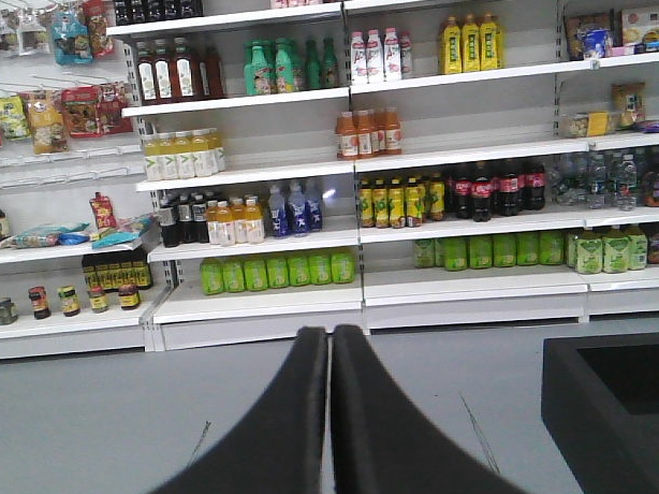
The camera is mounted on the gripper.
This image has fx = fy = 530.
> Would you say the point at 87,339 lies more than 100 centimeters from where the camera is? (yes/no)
yes
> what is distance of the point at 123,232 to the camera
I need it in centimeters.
roughly 221 centimeters
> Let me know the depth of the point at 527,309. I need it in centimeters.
roughly 214 centimeters
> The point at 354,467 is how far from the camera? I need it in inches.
roughly 3 inches
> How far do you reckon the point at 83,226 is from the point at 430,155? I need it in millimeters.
roughly 1576 millimeters
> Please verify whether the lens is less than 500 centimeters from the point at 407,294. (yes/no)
yes
